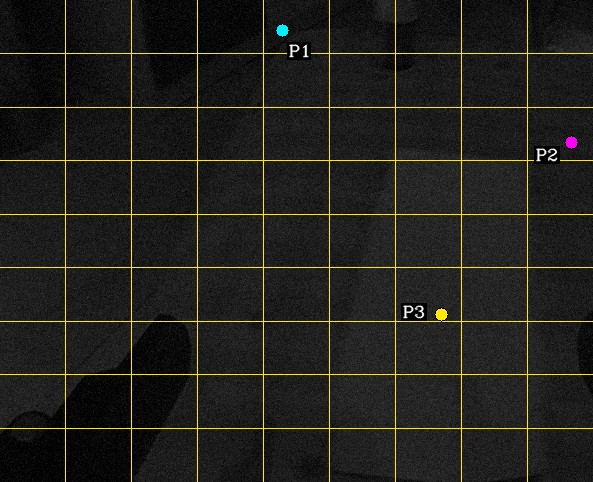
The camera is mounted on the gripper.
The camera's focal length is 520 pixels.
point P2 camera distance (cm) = 28
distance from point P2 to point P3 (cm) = 16
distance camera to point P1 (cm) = 132
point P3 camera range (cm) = 20
